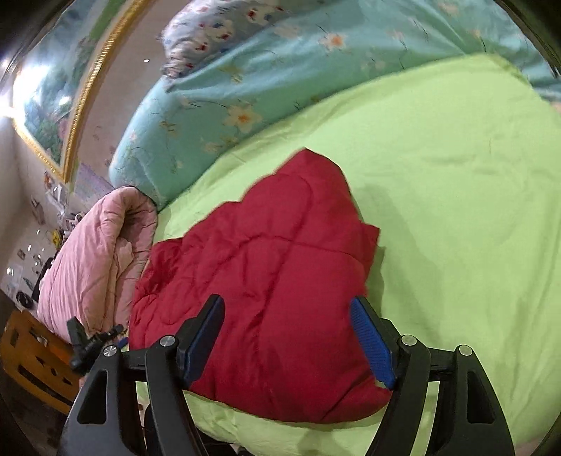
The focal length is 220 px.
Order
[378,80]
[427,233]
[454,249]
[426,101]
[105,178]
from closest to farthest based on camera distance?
1. [454,249]
2. [427,233]
3. [426,101]
4. [378,80]
5. [105,178]

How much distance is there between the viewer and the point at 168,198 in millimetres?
768

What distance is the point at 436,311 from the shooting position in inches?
5.85

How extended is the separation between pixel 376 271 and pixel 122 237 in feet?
2.965

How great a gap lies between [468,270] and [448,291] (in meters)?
0.030

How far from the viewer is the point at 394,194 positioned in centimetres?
25.3

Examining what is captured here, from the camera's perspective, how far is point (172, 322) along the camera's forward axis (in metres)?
0.251

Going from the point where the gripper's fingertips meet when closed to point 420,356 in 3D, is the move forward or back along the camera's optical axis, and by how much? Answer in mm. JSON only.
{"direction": "back", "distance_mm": 75}

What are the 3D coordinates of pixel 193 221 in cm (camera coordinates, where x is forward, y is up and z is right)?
(61.8, 5.6, -28.0)

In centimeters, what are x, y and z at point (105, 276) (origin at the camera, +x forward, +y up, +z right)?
(56.7, -13.4, -64.7)

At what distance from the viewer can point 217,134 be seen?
55.5 centimetres

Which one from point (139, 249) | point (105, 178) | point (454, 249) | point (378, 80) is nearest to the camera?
point (454, 249)

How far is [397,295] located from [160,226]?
34.35 inches

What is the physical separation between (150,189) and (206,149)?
0.332 metres

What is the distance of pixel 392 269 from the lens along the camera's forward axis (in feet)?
0.667

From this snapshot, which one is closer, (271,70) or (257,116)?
(271,70)

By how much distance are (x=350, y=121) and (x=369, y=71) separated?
16.2 centimetres

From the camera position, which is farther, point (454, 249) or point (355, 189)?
point (355, 189)

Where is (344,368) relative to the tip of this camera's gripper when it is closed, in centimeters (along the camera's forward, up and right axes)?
(-0.8, -5.0, 3.9)

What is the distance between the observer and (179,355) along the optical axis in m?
0.062

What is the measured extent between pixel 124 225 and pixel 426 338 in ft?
3.327

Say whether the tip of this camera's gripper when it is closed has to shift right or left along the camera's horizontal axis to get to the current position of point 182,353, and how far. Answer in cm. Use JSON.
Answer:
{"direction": "left", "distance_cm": 3.7}

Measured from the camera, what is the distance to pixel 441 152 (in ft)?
0.746

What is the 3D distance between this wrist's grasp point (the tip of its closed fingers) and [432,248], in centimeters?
16.3

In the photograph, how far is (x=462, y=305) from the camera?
134 mm

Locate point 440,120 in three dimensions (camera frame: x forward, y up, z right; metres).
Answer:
(0.252, 0.202, 0.266)

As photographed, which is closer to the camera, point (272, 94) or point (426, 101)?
point (426, 101)
